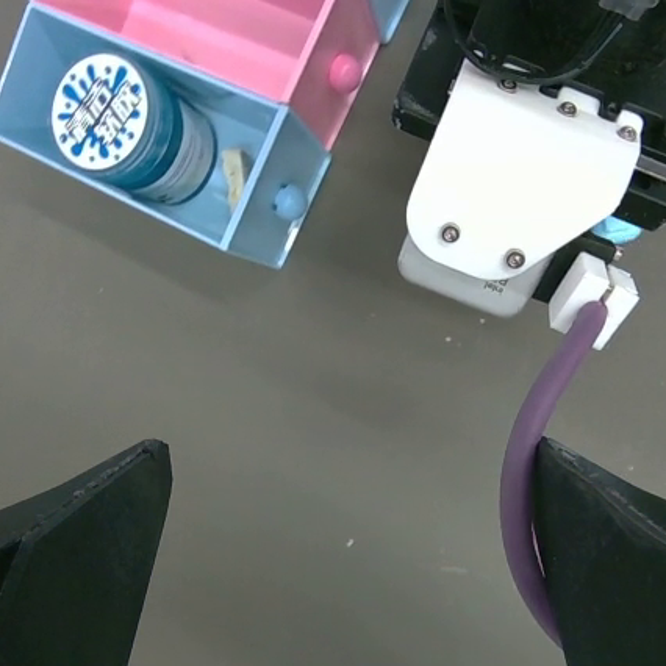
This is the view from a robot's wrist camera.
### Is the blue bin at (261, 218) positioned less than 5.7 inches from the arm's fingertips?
no

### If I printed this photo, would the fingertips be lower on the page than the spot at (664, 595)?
No.

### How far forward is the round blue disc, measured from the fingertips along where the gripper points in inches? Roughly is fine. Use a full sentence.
Along where the gripper points, the separation between its tips and the round blue disc is 9 inches.

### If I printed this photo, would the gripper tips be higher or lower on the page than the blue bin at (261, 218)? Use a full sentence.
The gripper tips are lower in the photo.

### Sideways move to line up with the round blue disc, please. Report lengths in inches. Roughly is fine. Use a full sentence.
The lateral move that lines the hand up with the round blue disc is 5 inches left.

